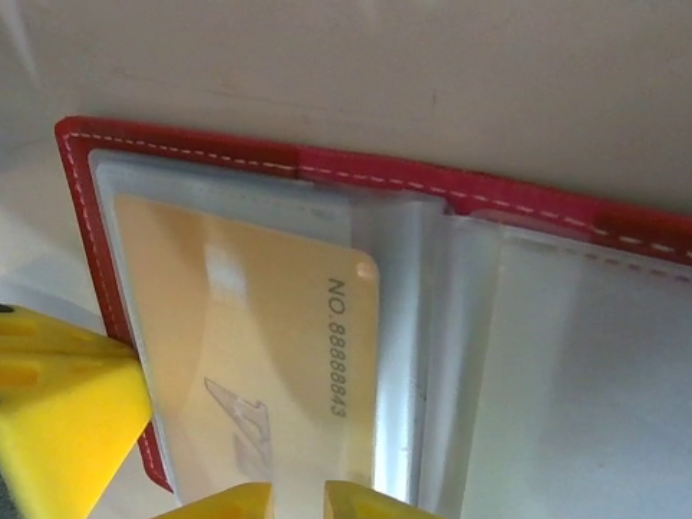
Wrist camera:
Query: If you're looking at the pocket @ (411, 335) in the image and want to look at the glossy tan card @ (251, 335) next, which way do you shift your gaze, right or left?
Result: Left.
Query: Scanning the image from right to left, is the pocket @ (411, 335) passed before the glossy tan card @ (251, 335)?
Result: Yes.
